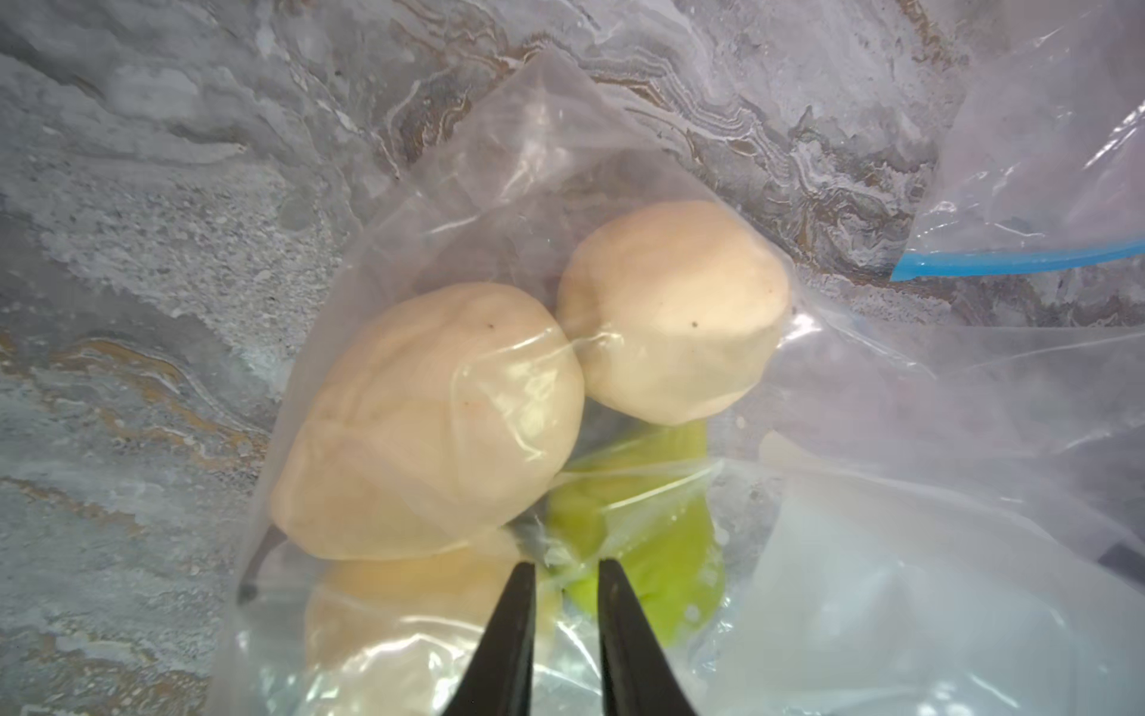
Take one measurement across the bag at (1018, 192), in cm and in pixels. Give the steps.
True size ≈ 12.6 cm
Opposite edges: (1018, 48), (1018, 273)
Size in the image = 273 − 48 = 225 px
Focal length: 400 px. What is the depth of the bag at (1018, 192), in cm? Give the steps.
Depth = focal length × true size / size in the image = 400 × 12.6 / 225 = 22.4 cm
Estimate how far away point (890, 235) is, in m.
0.218
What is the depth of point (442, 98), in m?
0.150
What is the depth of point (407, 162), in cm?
15.0
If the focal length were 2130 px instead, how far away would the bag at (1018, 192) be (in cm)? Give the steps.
Depth = focal length × true size / size in the image = 2130 × 12.6 / 225 = 119.3 cm
